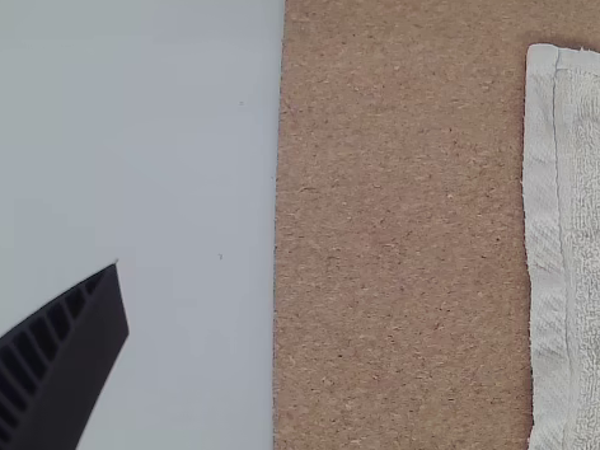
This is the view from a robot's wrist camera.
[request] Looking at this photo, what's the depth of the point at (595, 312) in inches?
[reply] About 9.6 inches from the camera.
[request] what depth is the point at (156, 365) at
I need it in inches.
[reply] About 10.0 inches.
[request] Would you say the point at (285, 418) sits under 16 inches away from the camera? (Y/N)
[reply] Y
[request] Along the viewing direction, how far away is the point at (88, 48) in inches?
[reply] Roughly 11.6 inches from the viewpoint.
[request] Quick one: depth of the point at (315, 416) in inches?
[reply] The point at (315, 416) sits about 9.6 inches away.
